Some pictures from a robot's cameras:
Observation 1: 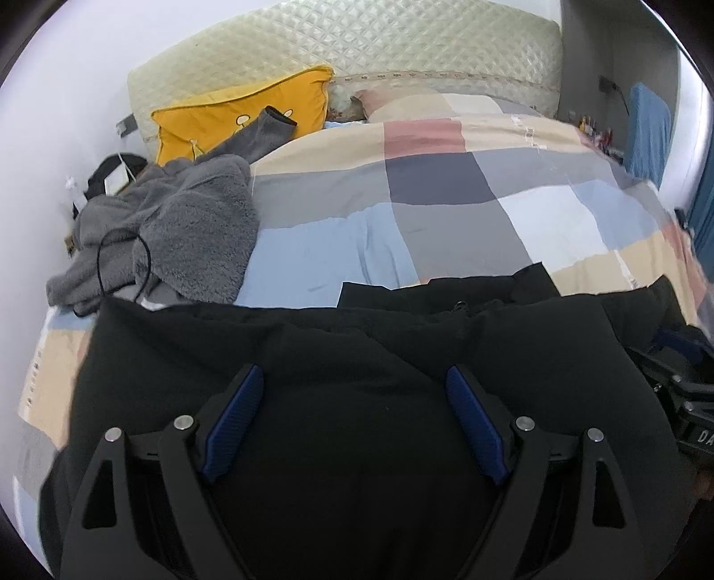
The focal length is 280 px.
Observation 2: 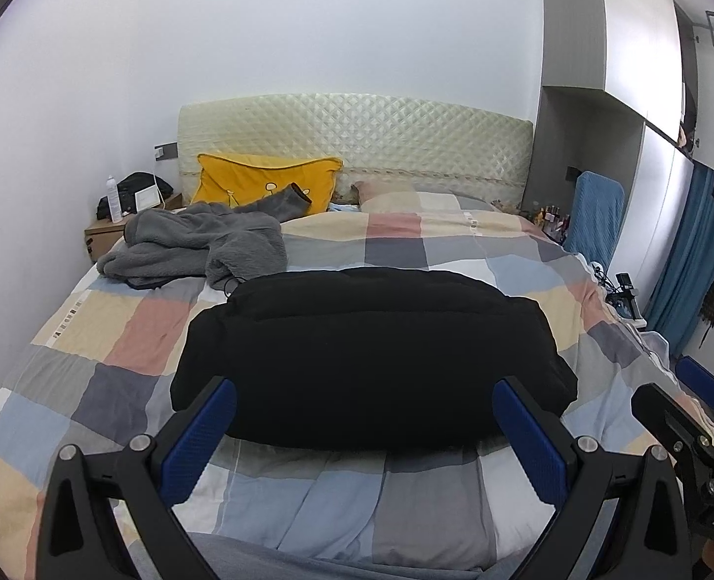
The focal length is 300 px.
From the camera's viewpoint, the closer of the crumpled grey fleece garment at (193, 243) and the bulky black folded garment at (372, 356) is the bulky black folded garment.
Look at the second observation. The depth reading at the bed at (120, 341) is 19.5 inches.
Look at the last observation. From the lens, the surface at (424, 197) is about 44.8 inches away.
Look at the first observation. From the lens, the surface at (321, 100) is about 25.2 inches away.
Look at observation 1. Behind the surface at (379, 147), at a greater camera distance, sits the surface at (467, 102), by 4.2 inches.
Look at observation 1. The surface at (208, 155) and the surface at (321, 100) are 13.6 inches apart.
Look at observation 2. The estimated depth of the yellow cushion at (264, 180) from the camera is 44.8 inches.
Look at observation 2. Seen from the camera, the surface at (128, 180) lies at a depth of 47.5 inches.
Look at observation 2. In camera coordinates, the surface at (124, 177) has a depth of 49.4 inches.
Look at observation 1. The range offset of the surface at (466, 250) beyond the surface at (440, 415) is 8.7 inches.
